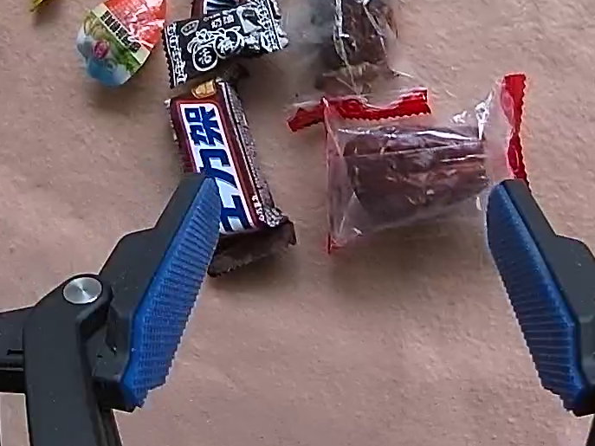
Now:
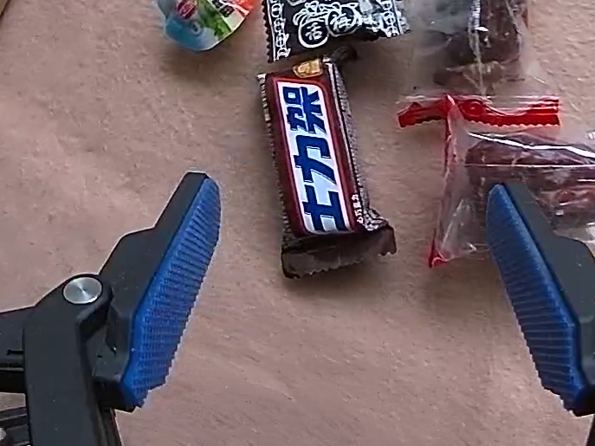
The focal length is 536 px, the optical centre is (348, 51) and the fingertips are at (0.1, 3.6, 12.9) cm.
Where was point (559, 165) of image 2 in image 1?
[424, 149]
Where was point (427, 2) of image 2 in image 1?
[301, 17]
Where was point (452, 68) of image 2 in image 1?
[326, 74]
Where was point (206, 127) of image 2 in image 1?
[130, 153]
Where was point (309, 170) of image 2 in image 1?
[214, 179]
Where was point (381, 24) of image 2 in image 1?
[262, 42]
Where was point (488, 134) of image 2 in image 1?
[363, 129]
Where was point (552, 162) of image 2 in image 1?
[418, 147]
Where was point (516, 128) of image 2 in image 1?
[392, 120]
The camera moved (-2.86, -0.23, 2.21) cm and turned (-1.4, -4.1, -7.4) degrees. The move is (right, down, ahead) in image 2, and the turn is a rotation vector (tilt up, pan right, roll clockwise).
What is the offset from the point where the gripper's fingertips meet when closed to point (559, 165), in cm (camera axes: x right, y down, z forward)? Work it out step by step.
Match in image 1: (424, 149)
Lens distortion: too large to triangulate
Depth ≈ 14.3 cm
Right of the camera ≈ 6.1 cm
Down from the camera ≈ 3.3 cm
Offset = (right, down, depth) - fingertips = (6.1, 3.3, 14.3) - (0.1, 3.6, 12.9) = (6.0, -0.3, 1.4) cm
Between the fingers? no
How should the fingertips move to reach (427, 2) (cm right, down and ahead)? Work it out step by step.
Match in image 1: (301, 17)
Lens distortion: small
Without the rotation = (301, 17) rotated by (1.4, 4.1, 7.4) degrees = (345, 1)
Shift in x = 345 - 427 = -82 px
Pixels from centre = 345 - 348 = -3 px
Depth = (focal length × move right - pixels from centre × move ahead) / shift = (536 × (-2.86) - (-3) × 2.21) / (-82) = (-1532.96 - (-6.63)) / (-82) = -1526.33 / (-82) = 18.6 cm
Right of the camera = (x - centre x) × depth / focal length = (427 - 348) × 18.6 / 536 = 2.7 cm
Down from the camera = (y - centre y) × depth / focal length = (2 - 51) × 18.6 / 536 = -1.7 cm
Offset = (right, down, depth) - fingertips = (2.7, -1.7, 18.6) - (0.1, 3.6, 12.9) = (2.6, -5.3, 5.7) cm
Between the fingers? no
